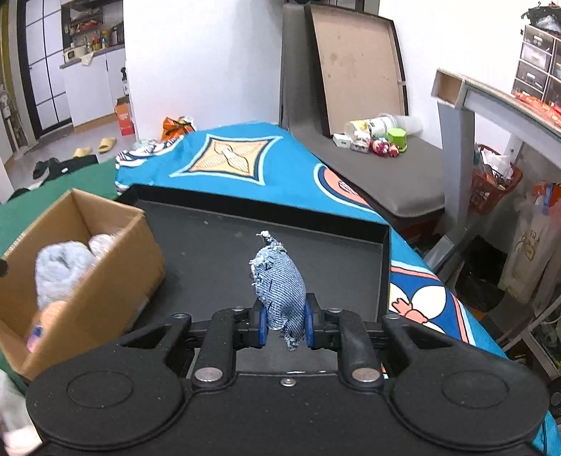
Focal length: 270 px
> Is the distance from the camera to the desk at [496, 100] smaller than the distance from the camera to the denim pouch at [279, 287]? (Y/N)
N.
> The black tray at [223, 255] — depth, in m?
0.300m.
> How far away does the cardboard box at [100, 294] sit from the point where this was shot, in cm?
17.5cm.
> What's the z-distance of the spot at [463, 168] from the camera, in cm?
30.7cm.
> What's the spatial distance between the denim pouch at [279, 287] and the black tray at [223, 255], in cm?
19.2cm.
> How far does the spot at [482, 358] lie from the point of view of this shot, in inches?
2.0in.
